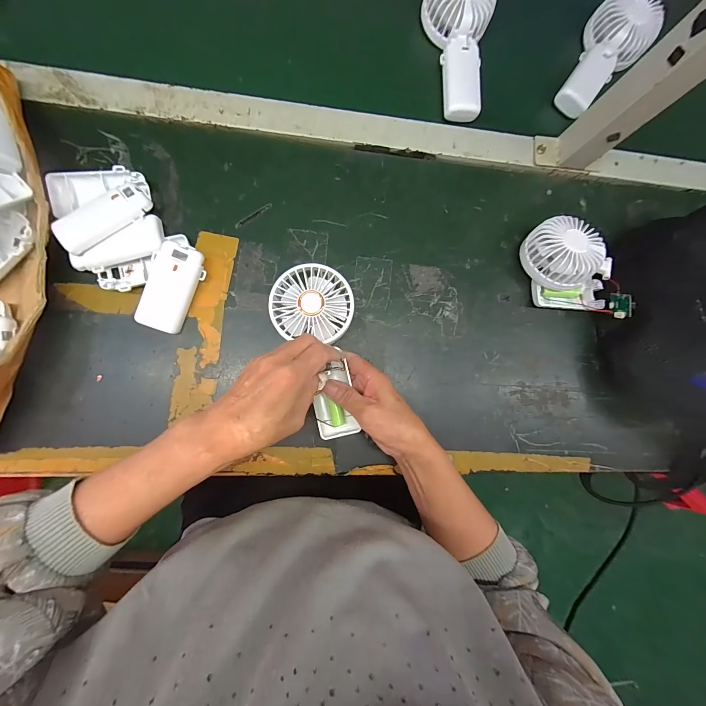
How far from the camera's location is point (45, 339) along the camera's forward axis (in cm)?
32.4

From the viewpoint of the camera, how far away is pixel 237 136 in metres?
0.368

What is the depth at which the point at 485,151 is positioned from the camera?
40.4cm

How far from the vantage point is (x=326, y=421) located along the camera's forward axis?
337mm

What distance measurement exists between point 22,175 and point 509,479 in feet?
4.442

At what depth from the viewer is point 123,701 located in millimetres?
161

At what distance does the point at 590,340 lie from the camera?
412mm

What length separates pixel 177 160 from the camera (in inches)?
14.11

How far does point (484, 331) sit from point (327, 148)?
301 millimetres

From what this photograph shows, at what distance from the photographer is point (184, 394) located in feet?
1.116

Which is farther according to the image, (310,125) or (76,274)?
(310,125)

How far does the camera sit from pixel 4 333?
0.290 metres

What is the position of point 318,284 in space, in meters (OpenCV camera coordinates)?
(-0.037, -0.073, 0.330)

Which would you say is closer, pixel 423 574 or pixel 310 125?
pixel 423 574

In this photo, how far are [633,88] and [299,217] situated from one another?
371mm

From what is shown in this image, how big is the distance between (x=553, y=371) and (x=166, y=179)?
52.7 centimetres

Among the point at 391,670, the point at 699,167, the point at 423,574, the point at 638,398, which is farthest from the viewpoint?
the point at 699,167

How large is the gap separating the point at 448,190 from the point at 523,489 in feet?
3.609

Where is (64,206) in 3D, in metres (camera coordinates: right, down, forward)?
(-0.308, -0.157, 0.330)

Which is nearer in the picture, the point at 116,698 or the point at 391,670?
the point at 116,698

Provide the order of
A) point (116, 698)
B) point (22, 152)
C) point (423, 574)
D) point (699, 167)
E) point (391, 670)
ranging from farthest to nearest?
point (699, 167), point (22, 152), point (423, 574), point (391, 670), point (116, 698)

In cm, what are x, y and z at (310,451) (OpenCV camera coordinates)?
(-4.8, 11.2, 35.3)

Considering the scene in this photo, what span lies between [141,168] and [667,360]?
658mm
